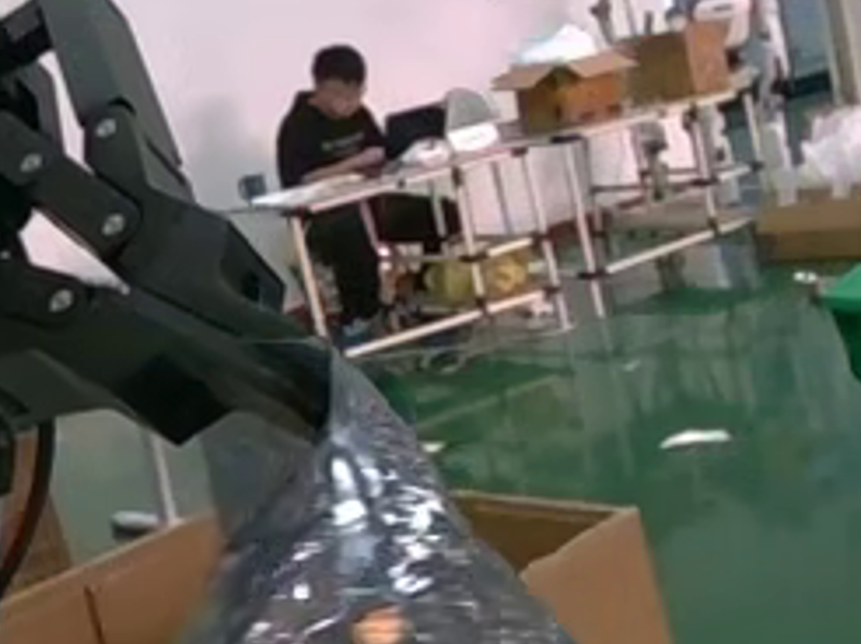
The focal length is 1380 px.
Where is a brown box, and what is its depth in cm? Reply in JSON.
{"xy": [572, 92], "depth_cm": 477.8}
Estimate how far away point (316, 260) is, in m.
4.992
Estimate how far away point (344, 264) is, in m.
5.012
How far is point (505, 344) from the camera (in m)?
4.847
